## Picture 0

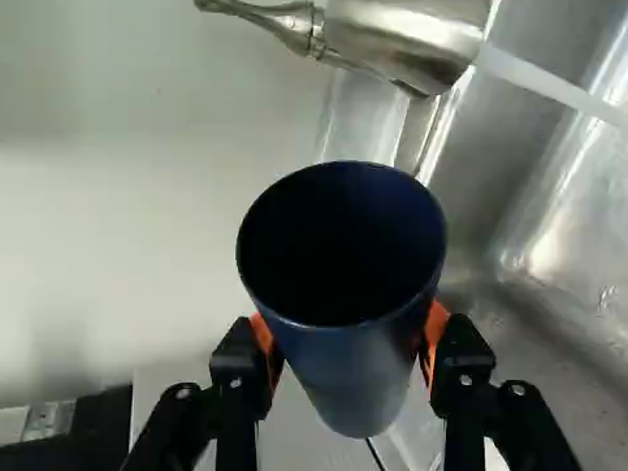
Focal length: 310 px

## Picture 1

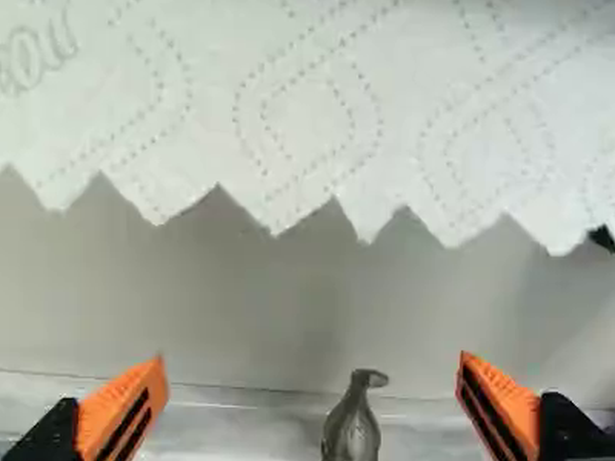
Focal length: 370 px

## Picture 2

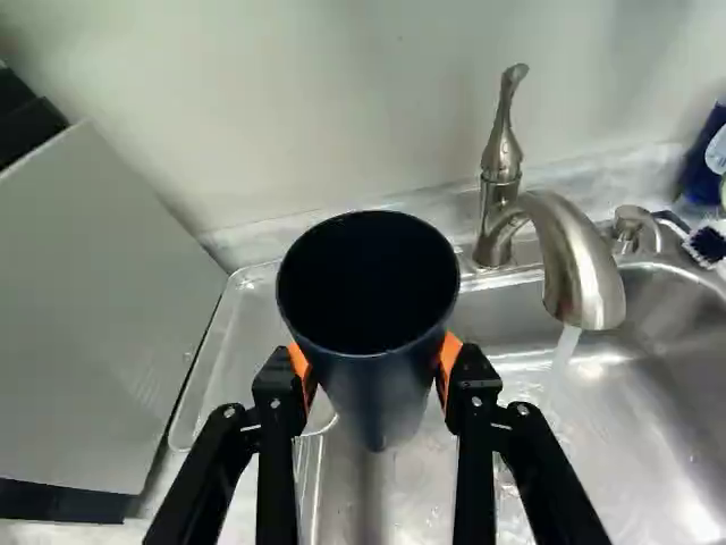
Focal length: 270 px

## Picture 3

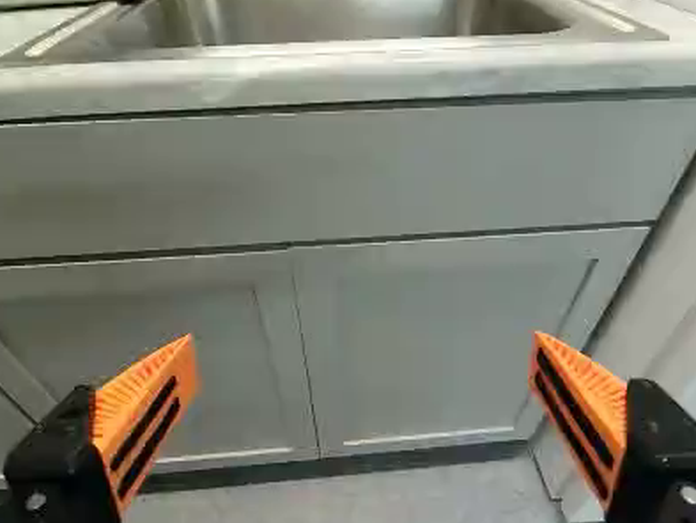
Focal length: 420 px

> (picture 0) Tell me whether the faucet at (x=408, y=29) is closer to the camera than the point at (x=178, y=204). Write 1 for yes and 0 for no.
1
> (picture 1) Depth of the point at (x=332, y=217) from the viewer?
about 30.0 cm
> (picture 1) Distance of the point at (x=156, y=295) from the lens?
about 33.8 cm
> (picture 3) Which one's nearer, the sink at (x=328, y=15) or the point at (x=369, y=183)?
the point at (x=369, y=183)
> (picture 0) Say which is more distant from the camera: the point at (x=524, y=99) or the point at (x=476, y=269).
the point at (x=476, y=269)
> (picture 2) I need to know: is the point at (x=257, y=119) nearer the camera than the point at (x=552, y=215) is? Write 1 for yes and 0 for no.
0
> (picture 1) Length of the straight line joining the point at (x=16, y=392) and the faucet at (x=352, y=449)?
about 36.3 cm
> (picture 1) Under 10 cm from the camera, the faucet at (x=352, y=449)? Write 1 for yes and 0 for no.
0
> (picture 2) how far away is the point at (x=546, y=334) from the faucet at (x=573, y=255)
about 38.1 cm
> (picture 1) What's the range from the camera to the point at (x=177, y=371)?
about 38.4 cm
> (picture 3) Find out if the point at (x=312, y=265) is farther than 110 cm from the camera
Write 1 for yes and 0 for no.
0
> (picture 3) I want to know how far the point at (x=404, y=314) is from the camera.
about 62.3 cm
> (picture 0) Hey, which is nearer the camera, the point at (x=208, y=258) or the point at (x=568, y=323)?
the point at (x=568, y=323)
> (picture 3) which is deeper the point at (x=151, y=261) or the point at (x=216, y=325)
the point at (x=216, y=325)
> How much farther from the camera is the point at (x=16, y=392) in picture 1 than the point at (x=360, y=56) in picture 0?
19.3 cm
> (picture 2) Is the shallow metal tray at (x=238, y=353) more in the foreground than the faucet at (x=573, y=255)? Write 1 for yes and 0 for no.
0
